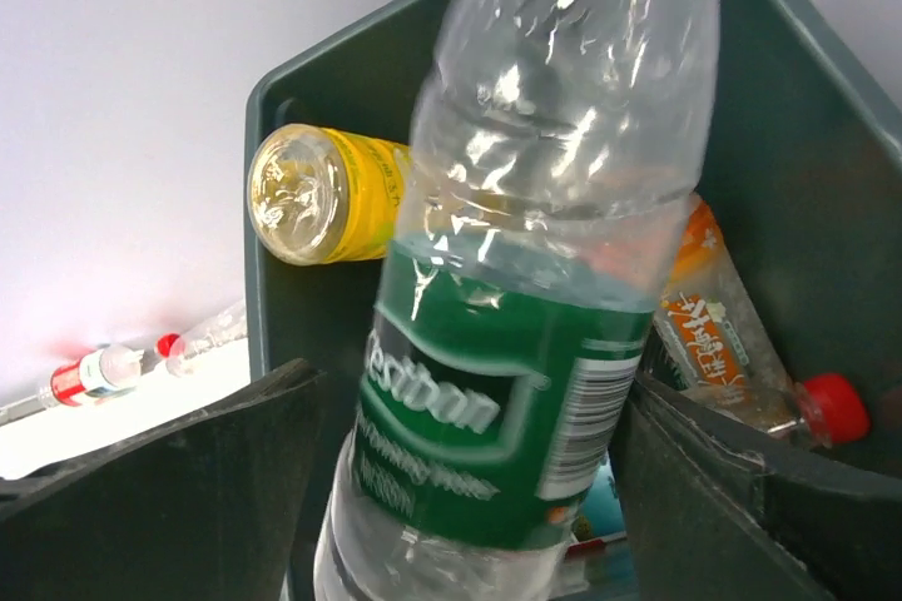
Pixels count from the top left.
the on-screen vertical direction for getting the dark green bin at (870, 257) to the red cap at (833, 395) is down
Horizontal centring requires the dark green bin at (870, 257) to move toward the left.
